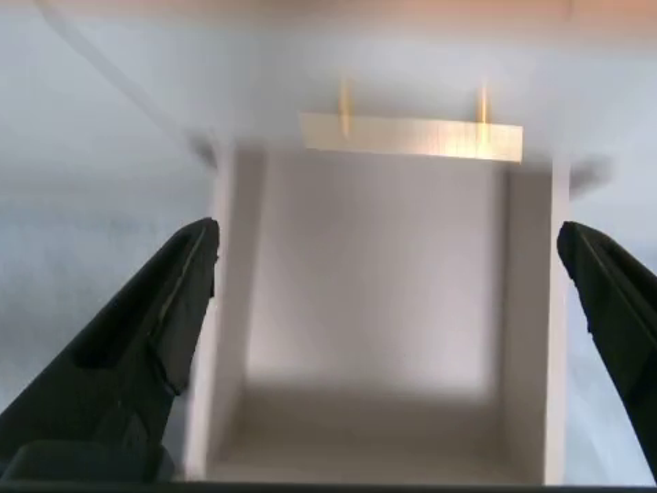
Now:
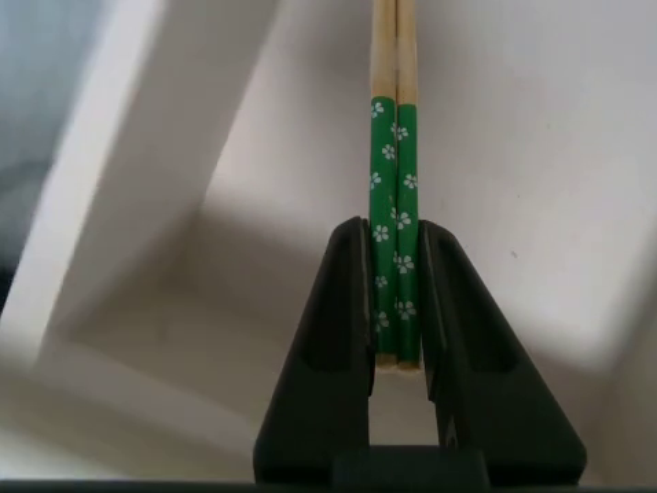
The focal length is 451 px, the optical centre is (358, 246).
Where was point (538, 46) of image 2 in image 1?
[383, 241]
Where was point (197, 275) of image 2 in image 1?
[249, 418]
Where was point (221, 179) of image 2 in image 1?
[252, 363]
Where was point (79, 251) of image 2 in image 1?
[203, 422]
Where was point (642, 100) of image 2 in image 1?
[445, 249]
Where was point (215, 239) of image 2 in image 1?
[253, 395]
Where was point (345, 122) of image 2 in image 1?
[302, 311]
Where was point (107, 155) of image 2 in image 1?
[206, 379]
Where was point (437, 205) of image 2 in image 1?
[363, 336]
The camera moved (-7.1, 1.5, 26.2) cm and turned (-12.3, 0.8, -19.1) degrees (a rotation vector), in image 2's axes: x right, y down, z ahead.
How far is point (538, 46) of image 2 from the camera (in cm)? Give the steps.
Match in image 1: (383, 241)
Lens distortion: small
Without the rotation = (383, 241) rotated by (12.3, -0.8, 19.1) degrees = (394, 152)
Parallax in x = 394 - 538 = -144 px
Pixels from centre = 394 - 358 = 36 px
Depth = (focal length * move right - pixels from centre * move ahead) / parallax = (451 * (-7.1) - 36 * 26.2) / (-144) = (-3202.1 - 943.2) / (-144) = -4145.3 / (-144) = 28.8 cm
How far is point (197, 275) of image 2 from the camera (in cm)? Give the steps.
Match in image 1: (249, 418)
Lens distortion: small
Without the rotation = (249, 418) rotated by (12.3, -0.8, 19.1) degrees = (215, 273)
Parallax in x = 215 - 197 = 18 px
Pixels from centre = 215 - 358 = -143 px
Depth = (focal length * move right - pixels from centre * move ahead) / parallax = (451 * (-7.1) - (-143) * 26.2) / 18 = (-3202.1 - (-3746.6)) / 18 = 544.5 / 18 = 30.2 cm
